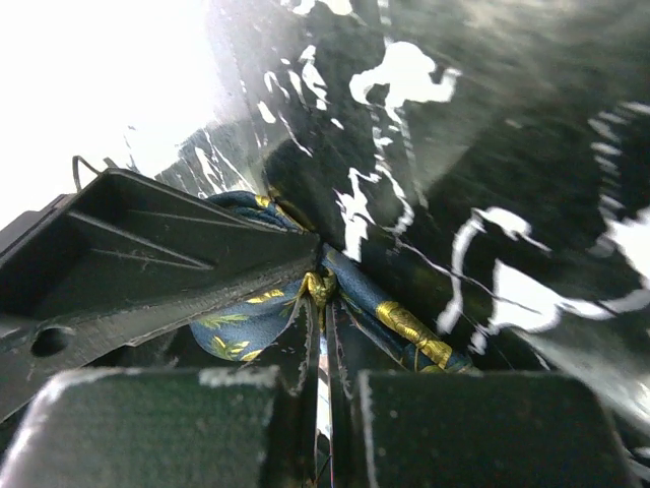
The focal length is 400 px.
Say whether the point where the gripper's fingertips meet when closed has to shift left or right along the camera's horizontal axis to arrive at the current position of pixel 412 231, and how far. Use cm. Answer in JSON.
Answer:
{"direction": "right", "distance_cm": 2.1}

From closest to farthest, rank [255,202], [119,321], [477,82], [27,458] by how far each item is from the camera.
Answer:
[27,458] < [477,82] < [119,321] < [255,202]

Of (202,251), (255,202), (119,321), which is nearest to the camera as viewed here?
(119,321)

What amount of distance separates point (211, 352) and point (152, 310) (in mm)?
52

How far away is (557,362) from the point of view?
8.3cm

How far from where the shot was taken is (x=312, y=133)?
99 millimetres

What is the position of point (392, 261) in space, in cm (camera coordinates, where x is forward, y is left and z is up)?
(11.0, -1.8, -0.4)

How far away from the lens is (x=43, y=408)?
0.105 ft

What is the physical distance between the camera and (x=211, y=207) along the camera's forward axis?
140 mm

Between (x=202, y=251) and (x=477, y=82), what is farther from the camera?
(x=202, y=251)

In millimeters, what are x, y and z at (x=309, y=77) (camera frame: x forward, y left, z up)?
(85, 4, 36)

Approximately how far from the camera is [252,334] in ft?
0.51

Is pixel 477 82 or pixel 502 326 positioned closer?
pixel 477 82

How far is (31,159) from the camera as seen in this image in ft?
2.21

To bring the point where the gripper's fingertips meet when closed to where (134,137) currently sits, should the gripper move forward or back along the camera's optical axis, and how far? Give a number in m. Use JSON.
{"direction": "forward", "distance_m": 0.150}

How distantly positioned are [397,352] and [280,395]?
8.5 centimetres

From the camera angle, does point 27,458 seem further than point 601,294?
No

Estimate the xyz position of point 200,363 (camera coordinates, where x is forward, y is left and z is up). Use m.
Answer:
(0.156, 0.051, -0.045)

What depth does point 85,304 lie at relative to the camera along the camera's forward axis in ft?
0.38

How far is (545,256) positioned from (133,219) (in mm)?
132

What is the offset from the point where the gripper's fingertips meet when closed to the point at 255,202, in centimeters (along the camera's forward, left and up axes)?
(0.4, 2.7, 3.7)

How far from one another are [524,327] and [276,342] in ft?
0.18

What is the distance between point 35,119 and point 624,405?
816 mm

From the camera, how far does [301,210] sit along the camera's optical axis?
0.14 meters

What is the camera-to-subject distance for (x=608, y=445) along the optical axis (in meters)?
0.03

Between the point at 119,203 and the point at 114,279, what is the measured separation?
0.04m

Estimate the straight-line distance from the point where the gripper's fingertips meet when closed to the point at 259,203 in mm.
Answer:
44
